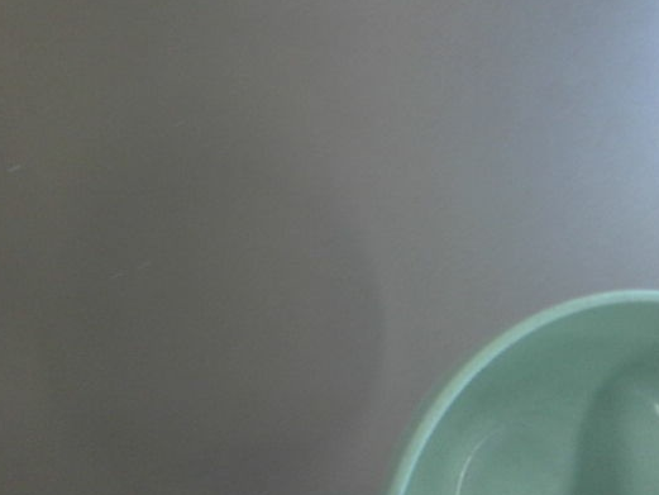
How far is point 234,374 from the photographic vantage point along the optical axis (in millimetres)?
235

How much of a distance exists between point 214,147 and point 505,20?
0.161 metres

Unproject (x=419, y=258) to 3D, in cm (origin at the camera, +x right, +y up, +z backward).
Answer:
(4.1, -0.5, -26.6)

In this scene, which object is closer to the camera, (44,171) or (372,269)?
(44,171)

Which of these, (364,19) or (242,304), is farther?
(364,19)

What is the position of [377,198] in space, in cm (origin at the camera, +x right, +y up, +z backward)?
(2.1, 2.2, -26.0)

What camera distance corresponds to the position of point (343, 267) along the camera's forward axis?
25.3 cm

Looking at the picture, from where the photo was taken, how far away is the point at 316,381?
246mm

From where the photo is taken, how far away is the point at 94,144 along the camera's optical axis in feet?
0.728

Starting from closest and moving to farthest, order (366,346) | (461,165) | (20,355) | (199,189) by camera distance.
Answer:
(20,355), (199,189), (366,346), (461,165)

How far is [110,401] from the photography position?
0.716 ft

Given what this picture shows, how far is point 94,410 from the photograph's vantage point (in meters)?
0.216

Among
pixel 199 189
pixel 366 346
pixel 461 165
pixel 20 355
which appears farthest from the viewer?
pixel 461 165

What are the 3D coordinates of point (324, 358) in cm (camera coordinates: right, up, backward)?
(-0.2, -4.7, -24.8)

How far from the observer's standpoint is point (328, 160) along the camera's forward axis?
0.254 m

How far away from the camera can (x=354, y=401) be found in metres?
0.251

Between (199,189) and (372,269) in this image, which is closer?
(199,189)

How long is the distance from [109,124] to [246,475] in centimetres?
14.6

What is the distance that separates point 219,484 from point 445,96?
0.638 feet

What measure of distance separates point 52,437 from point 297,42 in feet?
0.598

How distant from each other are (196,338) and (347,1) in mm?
160

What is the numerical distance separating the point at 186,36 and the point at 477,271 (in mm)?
165

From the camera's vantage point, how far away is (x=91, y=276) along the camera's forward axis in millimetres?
219
